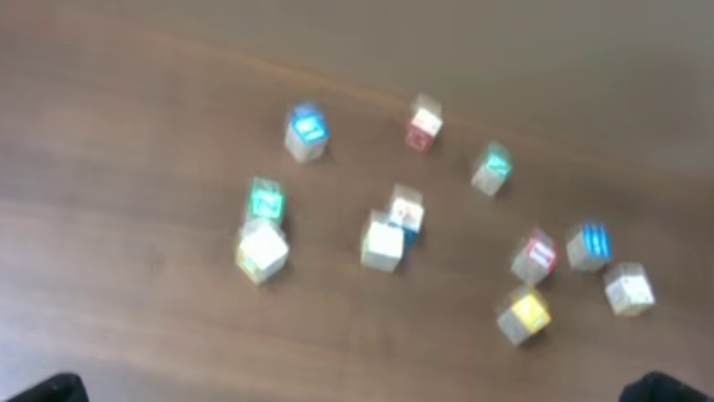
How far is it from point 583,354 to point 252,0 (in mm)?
490

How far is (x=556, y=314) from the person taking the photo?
544mm

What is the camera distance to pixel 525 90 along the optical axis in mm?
659

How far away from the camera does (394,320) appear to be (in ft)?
1.611

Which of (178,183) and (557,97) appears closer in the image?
(178,183)

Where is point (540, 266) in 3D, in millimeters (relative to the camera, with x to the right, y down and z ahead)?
(178, 64, 541)

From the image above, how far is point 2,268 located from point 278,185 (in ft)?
0.776

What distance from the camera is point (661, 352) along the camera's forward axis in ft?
1.806

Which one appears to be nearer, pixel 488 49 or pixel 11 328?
pixel 11 328

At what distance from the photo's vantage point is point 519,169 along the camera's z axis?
65.8 cm

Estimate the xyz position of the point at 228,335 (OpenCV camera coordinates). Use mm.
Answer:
(-101, 106, 442)

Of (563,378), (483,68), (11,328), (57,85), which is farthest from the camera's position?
(483,68)

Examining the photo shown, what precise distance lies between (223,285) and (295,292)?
0.200 feet

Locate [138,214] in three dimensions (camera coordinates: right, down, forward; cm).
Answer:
(-18.8, 1.2, 48.5)

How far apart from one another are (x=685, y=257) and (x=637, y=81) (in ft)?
0.701

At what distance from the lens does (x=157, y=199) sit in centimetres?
50.0

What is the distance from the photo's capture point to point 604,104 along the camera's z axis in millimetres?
665

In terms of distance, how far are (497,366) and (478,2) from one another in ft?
1.188

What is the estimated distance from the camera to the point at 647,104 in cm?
66.0

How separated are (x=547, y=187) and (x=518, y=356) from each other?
231 millimetres

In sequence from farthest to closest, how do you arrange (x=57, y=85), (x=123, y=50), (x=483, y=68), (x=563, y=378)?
1. (x=483, y=68)
2. (x=123, y=50)
3. (x=57, y=85)
4. (x=563, y=378)

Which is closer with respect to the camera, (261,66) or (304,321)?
(304,321)

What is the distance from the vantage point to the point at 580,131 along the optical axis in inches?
27.67
